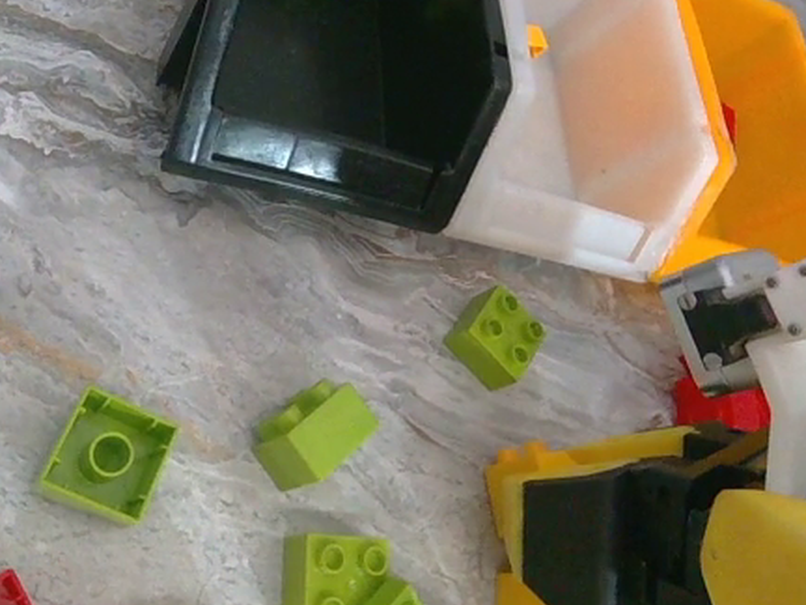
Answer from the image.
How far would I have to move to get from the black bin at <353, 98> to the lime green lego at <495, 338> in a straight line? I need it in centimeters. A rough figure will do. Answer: Close to 13 cm.
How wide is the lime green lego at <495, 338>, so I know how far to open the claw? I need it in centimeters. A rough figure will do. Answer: My estimate is 4 cm.
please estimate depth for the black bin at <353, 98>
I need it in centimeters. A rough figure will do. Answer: 35 cm, roughly.
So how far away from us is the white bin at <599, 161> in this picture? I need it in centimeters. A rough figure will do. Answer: I'd estimate 39 cm.
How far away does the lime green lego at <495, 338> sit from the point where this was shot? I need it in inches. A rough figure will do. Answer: 12 in from the camera.
